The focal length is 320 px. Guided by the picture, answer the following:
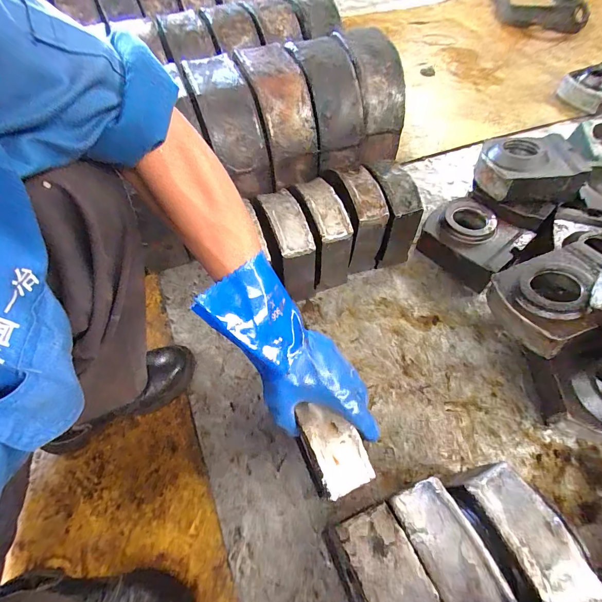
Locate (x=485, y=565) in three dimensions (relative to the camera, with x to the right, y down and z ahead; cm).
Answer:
(17.5, 25.0, 30.6)

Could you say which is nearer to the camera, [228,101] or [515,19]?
[228,101]

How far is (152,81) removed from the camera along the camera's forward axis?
250 millimetres

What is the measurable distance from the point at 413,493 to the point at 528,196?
2.198 ft

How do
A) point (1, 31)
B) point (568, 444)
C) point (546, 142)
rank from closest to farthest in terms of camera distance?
1. point (1, 31)
2. point (568, 444)
3. point (546, 142)

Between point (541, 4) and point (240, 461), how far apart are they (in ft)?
7.323

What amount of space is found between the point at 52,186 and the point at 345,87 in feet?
1.739

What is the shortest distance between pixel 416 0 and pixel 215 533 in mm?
2269

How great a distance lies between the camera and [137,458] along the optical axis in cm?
52.9

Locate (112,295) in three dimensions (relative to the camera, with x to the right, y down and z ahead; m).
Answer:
(-0.202, -0.006, 0.348)

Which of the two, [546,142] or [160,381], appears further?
[546,142]

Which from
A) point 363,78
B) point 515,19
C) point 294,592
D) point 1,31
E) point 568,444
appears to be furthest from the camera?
point 515,19

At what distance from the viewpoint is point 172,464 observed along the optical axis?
0.521 meters

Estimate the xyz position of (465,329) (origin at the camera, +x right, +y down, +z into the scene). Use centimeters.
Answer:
(32.5, 5.6, 63.7)

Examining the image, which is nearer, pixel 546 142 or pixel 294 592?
pixel 294 592

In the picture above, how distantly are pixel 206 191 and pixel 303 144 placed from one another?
36.2 centimetres

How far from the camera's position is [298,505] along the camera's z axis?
0.484 metres

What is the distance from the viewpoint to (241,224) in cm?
32.7

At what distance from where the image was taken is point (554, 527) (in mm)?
321

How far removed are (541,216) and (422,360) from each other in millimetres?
446

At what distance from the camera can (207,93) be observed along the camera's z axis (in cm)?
54.2

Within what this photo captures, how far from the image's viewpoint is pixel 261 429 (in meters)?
0.540

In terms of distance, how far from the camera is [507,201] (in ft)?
2.314
